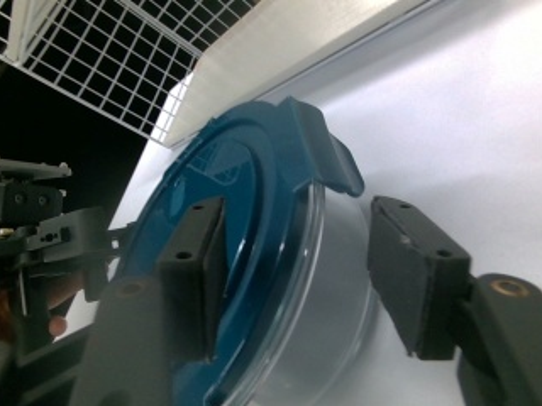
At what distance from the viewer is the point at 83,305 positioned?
48.0cm

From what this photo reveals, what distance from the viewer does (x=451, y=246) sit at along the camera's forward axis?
0.073 m

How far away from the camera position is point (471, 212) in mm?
137

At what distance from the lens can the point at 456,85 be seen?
168 millimetres

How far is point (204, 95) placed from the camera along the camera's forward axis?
0.427 meters

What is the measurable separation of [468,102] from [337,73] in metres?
0.107

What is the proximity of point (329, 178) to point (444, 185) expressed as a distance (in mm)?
80

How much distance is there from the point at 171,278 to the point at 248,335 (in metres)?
0.026

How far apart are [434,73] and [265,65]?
6.82 inches

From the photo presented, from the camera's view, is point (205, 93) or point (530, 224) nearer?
point (530, 224)

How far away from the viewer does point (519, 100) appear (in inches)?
5.55

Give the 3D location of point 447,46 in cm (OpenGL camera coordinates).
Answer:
(8.7, 7.8, -18.2)

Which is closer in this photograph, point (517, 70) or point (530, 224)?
point (530, 224)

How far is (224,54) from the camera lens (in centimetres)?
43.4

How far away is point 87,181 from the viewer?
1.290 metres

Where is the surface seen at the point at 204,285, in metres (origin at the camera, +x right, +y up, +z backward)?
(-0.013, -0.016, -0.072)

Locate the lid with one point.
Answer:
(265, 178)

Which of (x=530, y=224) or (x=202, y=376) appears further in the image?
(x=530, y=224)
